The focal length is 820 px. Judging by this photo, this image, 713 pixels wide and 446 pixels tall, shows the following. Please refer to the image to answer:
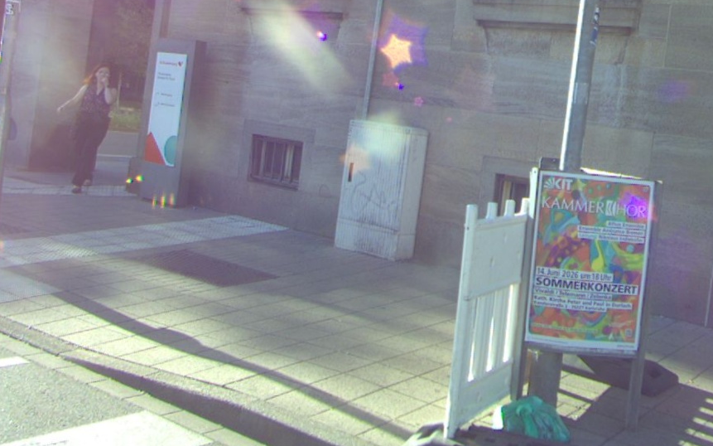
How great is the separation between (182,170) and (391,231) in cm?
313

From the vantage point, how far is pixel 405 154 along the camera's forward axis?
318 inches

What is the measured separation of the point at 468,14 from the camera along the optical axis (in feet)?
26.0

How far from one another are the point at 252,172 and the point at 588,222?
21.1ft

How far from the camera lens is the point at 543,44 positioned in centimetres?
742

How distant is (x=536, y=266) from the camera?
4.10 meters

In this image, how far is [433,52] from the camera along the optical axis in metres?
8.22

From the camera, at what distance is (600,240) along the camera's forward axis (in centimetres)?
403

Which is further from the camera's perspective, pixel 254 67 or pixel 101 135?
pixel 101 135

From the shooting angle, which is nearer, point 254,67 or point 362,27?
point 362,27

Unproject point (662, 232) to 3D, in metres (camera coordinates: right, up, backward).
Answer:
(1.55, -0.05, -4.00)

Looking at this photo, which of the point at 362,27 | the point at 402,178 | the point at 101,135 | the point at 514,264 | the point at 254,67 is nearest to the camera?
the point at 514,264

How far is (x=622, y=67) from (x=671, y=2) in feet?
2.22

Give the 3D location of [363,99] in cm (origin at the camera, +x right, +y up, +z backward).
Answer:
(9, 129, -883)

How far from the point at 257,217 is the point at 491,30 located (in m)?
3.60

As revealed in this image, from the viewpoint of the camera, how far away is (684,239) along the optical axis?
21.3 feet

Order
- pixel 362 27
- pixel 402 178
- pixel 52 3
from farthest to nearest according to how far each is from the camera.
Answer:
pixel 52 3, pixel 362 27, pixel 402 178

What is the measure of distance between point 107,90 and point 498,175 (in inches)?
223

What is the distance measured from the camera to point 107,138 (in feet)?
36.6

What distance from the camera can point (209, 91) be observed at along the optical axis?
10370 mm

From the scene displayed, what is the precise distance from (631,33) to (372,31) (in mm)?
2970

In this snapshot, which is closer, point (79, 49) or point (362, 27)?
point (362, 27)

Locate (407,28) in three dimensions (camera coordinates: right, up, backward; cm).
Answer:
(53, 196, -843)
